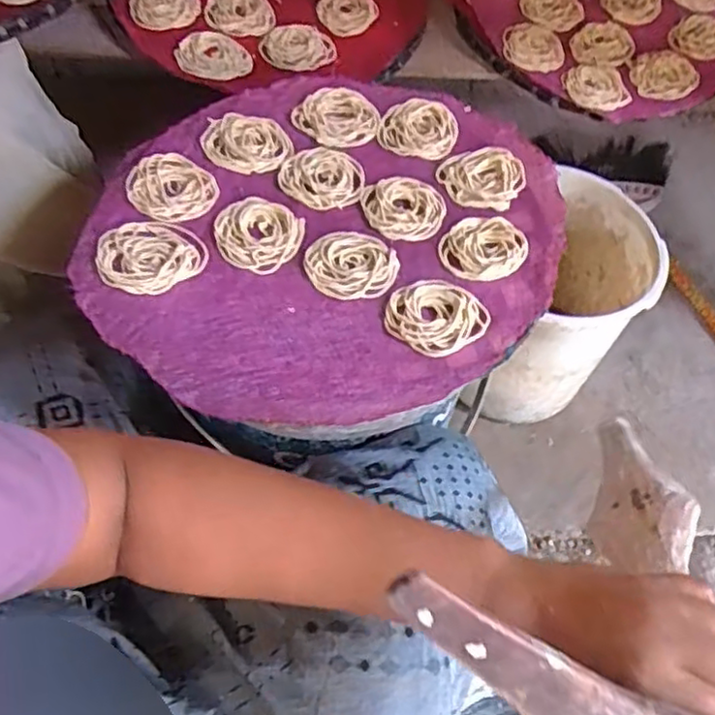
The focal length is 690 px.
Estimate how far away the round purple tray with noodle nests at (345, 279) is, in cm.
54.6
